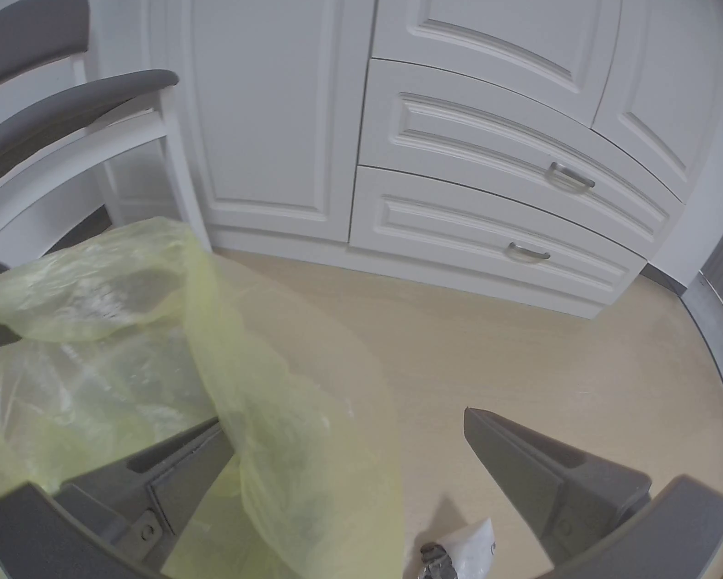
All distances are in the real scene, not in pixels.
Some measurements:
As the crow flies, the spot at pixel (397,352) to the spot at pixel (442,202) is three hundred millimetres.
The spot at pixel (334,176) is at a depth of four hundred twenty-eight millimetres.
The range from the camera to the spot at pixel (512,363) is four hundred fifty-four millimetres.
